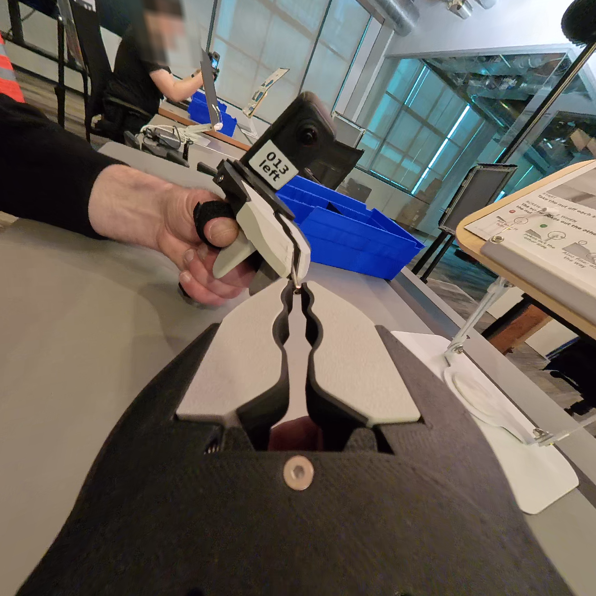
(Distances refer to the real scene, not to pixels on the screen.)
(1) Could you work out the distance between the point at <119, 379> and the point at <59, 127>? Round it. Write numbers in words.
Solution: twenty-seven centimetres
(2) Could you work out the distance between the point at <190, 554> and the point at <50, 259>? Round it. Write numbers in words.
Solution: twenty-nine centimetres
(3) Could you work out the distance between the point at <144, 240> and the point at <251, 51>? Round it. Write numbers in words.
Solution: five hundred twenty-four centimetres
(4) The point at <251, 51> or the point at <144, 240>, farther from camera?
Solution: the point at <251, 51>
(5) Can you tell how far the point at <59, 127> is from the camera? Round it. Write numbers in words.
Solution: twenty-five centimetres
